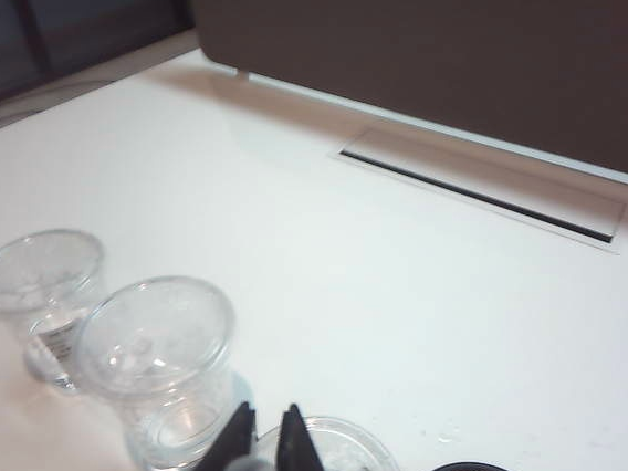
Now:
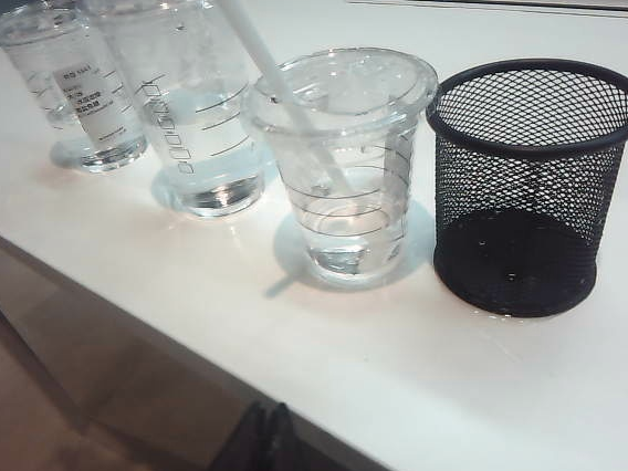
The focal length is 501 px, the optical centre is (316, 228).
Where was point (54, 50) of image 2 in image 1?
[44, 317]
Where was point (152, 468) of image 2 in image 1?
out of view
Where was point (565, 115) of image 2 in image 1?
out of view
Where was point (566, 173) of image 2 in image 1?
out of view
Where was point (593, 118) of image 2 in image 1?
out of view
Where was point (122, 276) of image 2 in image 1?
out of view
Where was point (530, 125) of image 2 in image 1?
out of view
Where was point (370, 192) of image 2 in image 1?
out of view
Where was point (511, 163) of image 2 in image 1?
out of view
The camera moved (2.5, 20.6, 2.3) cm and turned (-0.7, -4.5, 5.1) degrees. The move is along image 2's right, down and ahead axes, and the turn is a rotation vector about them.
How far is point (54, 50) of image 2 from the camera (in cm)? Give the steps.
In image 1: (44, 317)
Lens distortion: small
Corrected for the turn = (44, 317) rotated by (0.7, 4.5, -5.1) degrees = (102, 329)
Disparity in y = 329 - 50 = 279 px
Pixels from centre = 329 - 228 = 101 px
Depth = (focal length × move down - pixels from centre × move ahead) / disparity = (501 × 20.6 - 101 × 2.3) / 279 = (10320.6 - 232.3) / 279 = 10088.3 / 279 = 36.2 cm
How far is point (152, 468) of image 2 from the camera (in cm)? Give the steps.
In image 1: out of view, so can't triangulate
Estimated depth ≈ 99.7 cm
